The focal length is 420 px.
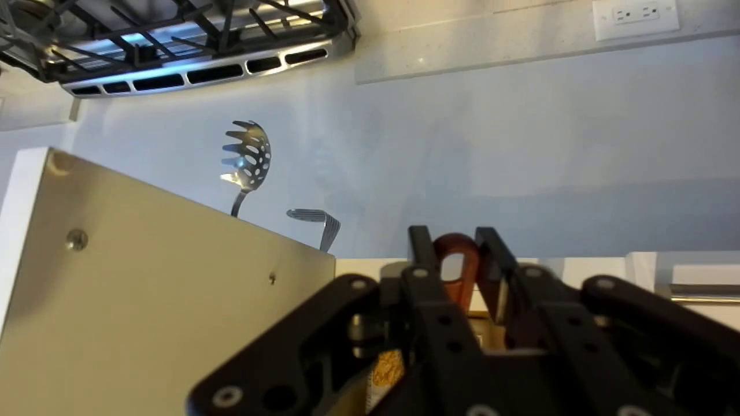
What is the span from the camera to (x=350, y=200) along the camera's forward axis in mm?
758

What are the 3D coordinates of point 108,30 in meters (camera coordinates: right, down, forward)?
(-0.540, -0.366, 0.866)

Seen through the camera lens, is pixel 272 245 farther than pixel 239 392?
Yes

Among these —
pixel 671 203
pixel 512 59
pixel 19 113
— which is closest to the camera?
pixel 671 203

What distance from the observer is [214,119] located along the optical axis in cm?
89.8

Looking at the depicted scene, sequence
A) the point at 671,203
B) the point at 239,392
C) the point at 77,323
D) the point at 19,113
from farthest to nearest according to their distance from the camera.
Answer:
the point at 19,113
the point at 671,203
the point at 77,323
the point at 239,392

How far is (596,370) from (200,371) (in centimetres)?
23.8

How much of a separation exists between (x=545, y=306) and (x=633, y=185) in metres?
0.652

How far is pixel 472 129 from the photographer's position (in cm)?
73.2

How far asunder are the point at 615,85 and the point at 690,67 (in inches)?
4.34

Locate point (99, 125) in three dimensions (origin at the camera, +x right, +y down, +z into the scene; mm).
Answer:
(-627, -194, 974)

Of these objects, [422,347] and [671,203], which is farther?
[671,203]

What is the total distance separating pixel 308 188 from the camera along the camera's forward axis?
787mm

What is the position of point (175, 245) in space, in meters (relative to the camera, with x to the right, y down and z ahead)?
(-0.112, 0.020, 0.240)

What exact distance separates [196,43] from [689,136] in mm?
898

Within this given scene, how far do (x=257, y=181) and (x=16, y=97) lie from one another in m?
1.054

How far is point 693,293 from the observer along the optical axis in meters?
0.306

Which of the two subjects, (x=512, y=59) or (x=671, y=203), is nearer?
(x=671, y=203)

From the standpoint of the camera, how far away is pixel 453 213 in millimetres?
705

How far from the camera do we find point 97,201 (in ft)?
0.642

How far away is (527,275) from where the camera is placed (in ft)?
0.411

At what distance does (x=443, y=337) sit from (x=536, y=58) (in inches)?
29.56

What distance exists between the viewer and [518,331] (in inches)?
4.84
